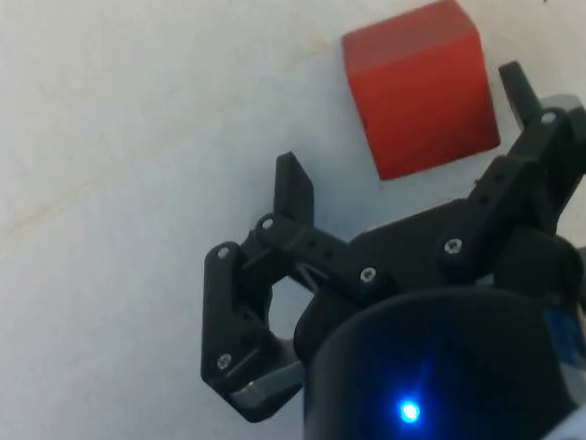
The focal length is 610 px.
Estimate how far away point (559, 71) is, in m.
0.276
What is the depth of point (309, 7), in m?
0.260
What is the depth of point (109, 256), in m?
0.329
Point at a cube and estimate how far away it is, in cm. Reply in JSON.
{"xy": [422, 86], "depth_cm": 22.4}
